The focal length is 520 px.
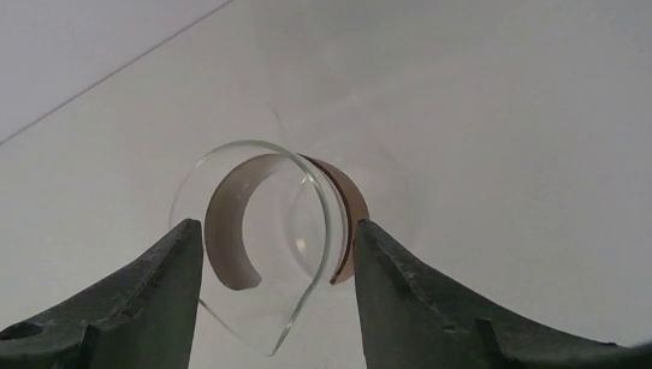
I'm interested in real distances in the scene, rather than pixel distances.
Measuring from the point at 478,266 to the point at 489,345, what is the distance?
0.794 ft

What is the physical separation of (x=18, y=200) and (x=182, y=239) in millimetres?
387

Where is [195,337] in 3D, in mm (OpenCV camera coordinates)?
(-92, 107, 358)

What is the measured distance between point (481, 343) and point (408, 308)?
2.2 centimetres

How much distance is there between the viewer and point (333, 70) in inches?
13.18

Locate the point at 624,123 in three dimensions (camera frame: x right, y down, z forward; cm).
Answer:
(15.3, -3.2, 27.8)

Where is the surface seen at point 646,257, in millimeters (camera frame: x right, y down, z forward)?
(159, 36, 271)

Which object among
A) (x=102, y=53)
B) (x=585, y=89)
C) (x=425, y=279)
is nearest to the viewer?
(x=425, y=279)

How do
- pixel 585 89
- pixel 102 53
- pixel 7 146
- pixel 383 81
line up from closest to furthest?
pixel 585 89 < pixel 383 81 < pixel 102 53 < pixel 7 146

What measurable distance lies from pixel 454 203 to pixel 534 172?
0.046 m

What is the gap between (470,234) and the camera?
0.301m

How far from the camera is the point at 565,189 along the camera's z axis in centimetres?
28.6

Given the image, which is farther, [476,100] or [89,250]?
[89,250]

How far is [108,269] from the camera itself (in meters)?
0.389

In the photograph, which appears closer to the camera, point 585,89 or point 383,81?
point 585,89

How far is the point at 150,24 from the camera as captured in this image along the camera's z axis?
1.186 feet

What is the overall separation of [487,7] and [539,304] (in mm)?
169

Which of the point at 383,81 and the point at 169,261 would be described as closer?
the point at 169,261

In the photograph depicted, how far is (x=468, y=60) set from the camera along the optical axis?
30.7cm

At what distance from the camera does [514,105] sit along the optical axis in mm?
297

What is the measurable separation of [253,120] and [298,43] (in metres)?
0.060

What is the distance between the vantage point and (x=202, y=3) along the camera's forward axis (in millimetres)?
361

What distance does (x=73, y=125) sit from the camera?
410 millimetres
